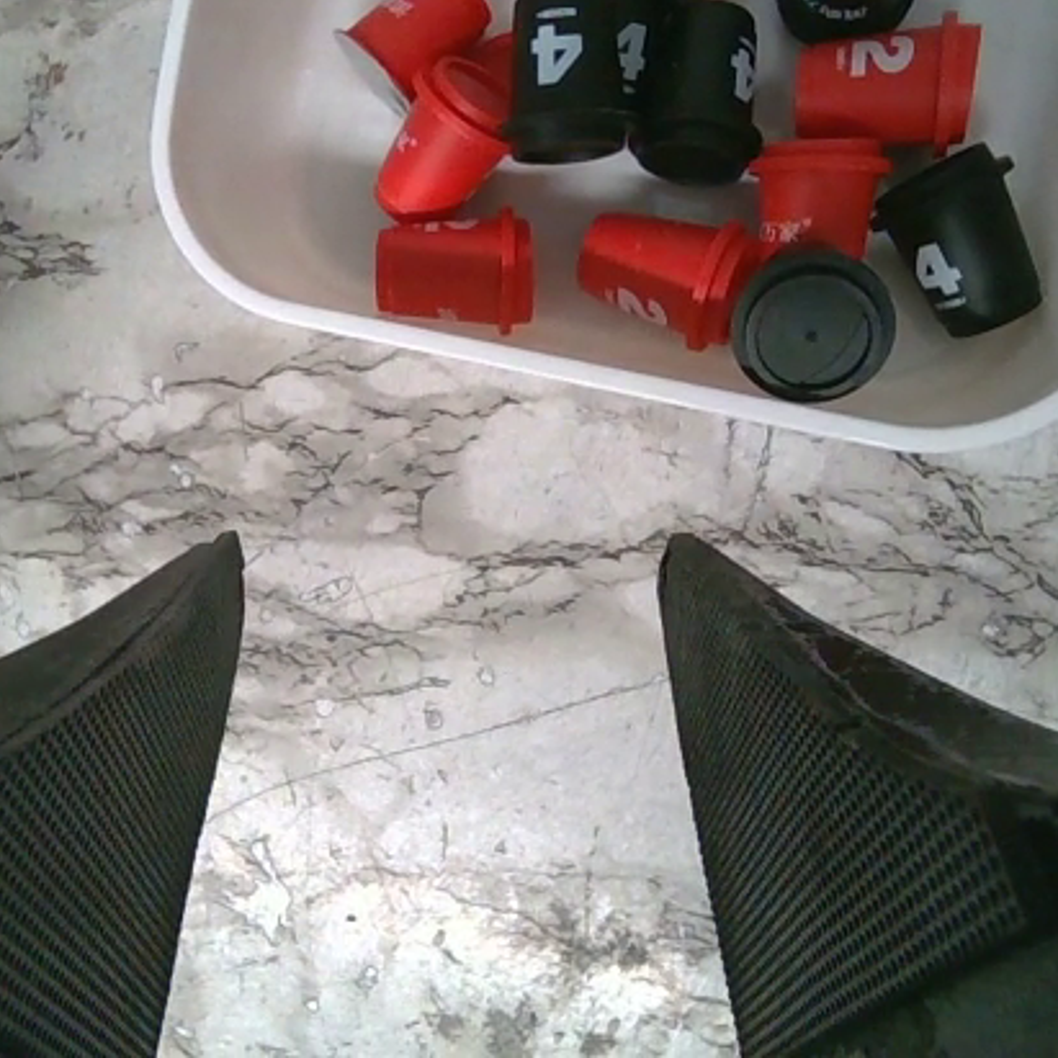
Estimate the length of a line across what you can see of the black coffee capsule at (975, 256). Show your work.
True size ≈ 4.4 cm
Endpoints: (932, 169), (1009, 323)
Size in the image = sqrt((1009 - 932)^2 + (323 - 169)^2) = 172 px
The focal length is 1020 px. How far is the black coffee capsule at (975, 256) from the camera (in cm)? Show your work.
Distance from the camera = focal length * true size / size in the image = 1020 * 4.4 / 172 = 26.1 cm
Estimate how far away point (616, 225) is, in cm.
27.7
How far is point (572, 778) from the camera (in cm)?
31.0
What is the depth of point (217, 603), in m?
0.137
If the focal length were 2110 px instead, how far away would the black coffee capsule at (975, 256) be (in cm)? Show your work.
Distance from the camera = focal length * true size / size in the image = 2110 * 4.4 / 172 = 54.0 cm
